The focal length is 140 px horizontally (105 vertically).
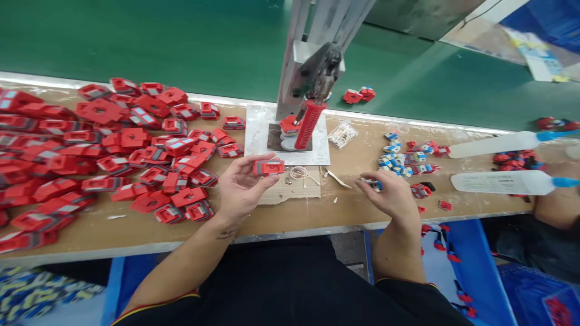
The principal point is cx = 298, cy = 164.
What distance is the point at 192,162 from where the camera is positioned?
0.247 m

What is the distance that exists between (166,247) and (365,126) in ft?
1.907

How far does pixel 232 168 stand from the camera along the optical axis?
208mm

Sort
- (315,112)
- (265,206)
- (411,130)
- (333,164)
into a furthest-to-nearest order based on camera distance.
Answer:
(411,130) > (333,164) > (265,206) > (315,112)

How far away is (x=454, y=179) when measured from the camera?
1.466 ft

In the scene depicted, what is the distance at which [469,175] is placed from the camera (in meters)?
0.405

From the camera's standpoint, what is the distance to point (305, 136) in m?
0.190

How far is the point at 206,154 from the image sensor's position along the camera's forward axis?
278 millimetres

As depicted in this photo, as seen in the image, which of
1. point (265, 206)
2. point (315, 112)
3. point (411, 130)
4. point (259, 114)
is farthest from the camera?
point (411, 130)

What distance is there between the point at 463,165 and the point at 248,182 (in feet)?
2.311

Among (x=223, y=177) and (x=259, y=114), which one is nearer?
(x=223, y=177)

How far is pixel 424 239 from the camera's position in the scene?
0.628 meters

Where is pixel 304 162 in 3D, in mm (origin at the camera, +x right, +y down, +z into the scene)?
(14, -5, 331)

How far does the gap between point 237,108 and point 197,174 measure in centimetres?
22.1

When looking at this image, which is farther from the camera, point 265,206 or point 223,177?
point 265,206

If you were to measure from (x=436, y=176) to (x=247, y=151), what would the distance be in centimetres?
56.9

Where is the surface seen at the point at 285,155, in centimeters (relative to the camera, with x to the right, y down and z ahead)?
(-3.0, -2.4, 32.5)

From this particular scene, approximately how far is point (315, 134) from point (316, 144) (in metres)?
0.033

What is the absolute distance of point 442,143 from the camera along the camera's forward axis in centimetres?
48.5

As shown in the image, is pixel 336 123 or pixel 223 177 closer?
pixel 223 177

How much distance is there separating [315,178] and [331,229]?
0.518ft

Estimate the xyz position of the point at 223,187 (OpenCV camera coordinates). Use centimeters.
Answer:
(-10.8, 4.6, 20.5)

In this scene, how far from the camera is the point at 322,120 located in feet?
1.223
